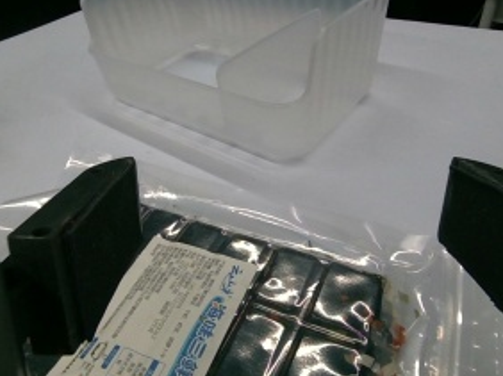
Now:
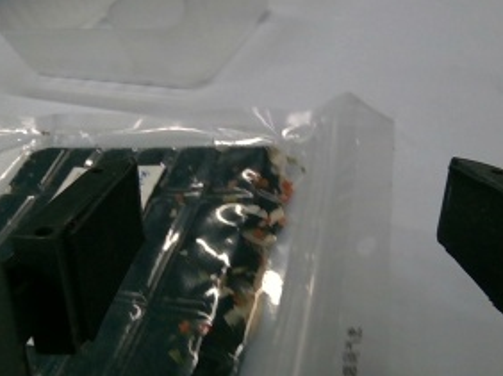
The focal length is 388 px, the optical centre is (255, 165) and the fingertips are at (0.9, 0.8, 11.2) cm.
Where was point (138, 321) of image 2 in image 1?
out of view
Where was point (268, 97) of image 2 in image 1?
[368, 201]
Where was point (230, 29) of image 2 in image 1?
[335, 110]
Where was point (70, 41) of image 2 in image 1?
[166, 84]
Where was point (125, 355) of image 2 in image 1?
out of view
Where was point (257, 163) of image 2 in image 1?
[372, 297]
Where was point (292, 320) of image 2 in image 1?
out of view
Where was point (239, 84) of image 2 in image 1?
[335, 174]
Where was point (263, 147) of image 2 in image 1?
[376, 276]
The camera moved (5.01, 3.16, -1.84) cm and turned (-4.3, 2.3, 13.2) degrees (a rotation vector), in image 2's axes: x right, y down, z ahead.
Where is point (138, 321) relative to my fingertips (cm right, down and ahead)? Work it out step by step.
In image 1: out of view, so can't triangulate
Estimated depth ≈ 14.1 cm
Right of the camera = (x - centre x) × depth / focal length = (138 - 255) × 14.1 / 388 = -4.3 cm
Down from the camera = (y - centre y) × depth / focal length = (321 - 165) × 14.1 / 388 = 5.7 cm
Offset = (right, down, depth) - fingertips = (-4.3, 5.7, 14.1) - (0.9, 0.8, 11.2) = (-5.2, 4.9, 2.9) cm
Would closing now pinch that exact spot? no
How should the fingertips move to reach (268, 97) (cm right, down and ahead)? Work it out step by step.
In image 1: (368, 201)
Lens distortion: small
Without the rotation = (368, 201) rotated by (4.3, -2.3, -13.2) degrees = (353, 147)
Shift in x = 353 - 268 = 85 px
Pixels from centre = 353 - 255 = 98 px
Depth = (focal length × move right - pixels from centre × move ahead) / shift = (388 × 5.01 - 98 × (-1.84)) / 85 = (1943.88 - (-180.32)) / 85 = 2124.2 / 85 = 25.0 cm
Right of the camera = (x - centre x) × depth / focal length = (268 - 255) × 25.0 / 388 = 0.8 cm
Down from the camera = (y - centre y) × depth / focal length = (97 - 165) × 25.0 / 388 = -4.4 cm
Offset = (right, down, depth) - fingertips = (0.8, -4.4, 25.0) - (0.9, 0.8, 11.2) = (-0.1, -5.2, 13.8) cm
Would closing now pinch that exact spot? no
